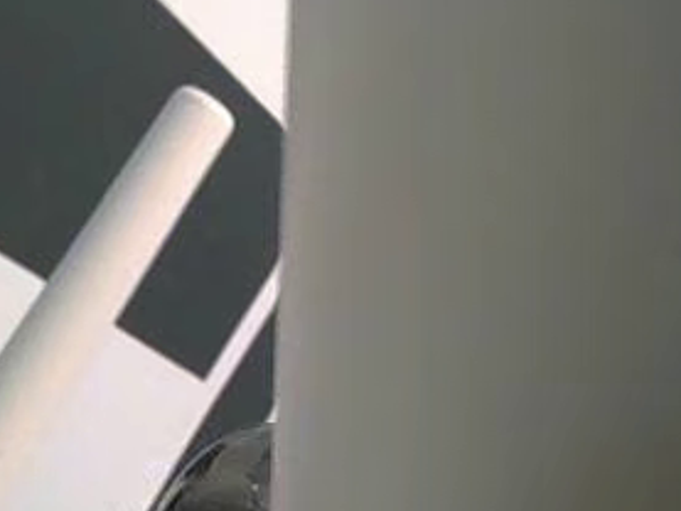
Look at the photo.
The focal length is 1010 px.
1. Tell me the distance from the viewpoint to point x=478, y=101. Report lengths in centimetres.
That's 5.2 centimetres.
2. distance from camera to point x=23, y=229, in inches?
That's 25.3 inches.
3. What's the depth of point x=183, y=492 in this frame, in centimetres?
I'd estimate 7.9 centimetres.
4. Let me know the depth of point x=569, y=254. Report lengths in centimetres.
I'd estimate 5.2 centimetres.
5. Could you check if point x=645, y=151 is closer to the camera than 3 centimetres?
No.
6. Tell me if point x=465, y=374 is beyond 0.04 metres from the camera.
Yes.
